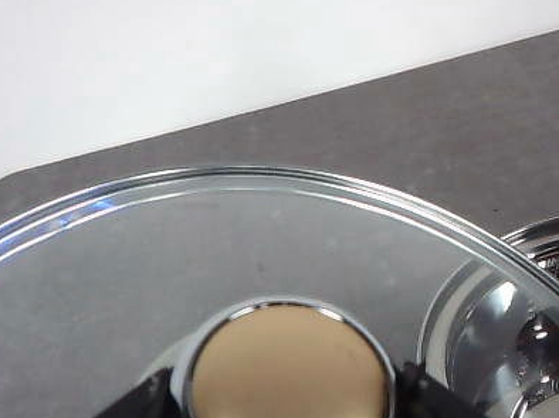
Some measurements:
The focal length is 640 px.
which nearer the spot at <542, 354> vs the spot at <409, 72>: the spot at <542, 354>
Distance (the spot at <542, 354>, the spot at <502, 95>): 484 millimetres
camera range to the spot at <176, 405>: 116 millimetres
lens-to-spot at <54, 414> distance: 553 millimetres
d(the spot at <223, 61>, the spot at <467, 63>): 317 millimetres
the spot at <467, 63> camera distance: 856 millimetres
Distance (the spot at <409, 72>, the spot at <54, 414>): 601 millimetres
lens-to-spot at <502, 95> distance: 783 millimetres
